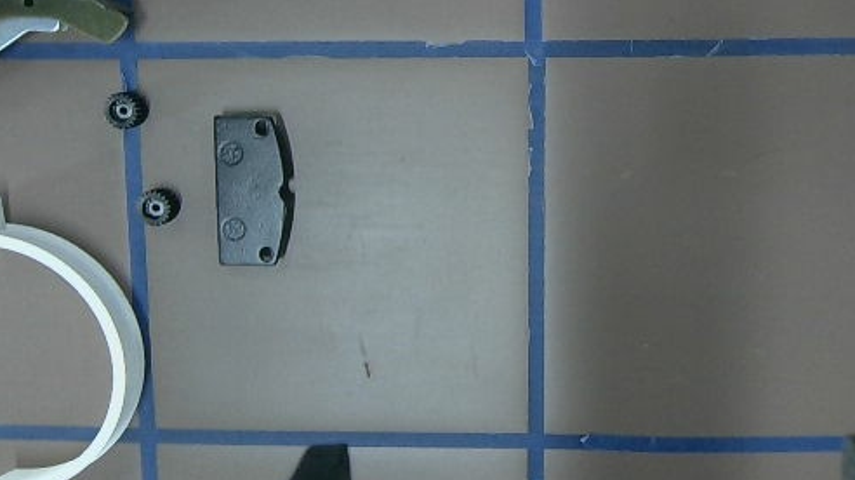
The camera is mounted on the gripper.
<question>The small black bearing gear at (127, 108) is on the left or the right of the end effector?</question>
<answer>Confirmed: left.</answer>
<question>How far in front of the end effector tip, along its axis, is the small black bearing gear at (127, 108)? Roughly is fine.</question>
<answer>Around 313 millimetres forward.</answer>
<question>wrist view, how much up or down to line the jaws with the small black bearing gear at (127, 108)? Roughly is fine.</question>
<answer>Looks like 59 millimetres up.</answer>
